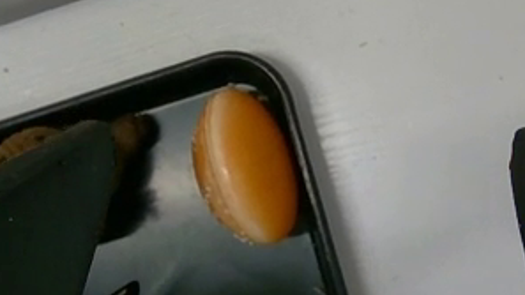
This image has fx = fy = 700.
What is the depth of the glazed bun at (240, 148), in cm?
36.8
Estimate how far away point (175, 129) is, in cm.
40.9
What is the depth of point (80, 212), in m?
0.132
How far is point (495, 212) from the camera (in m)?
0.378
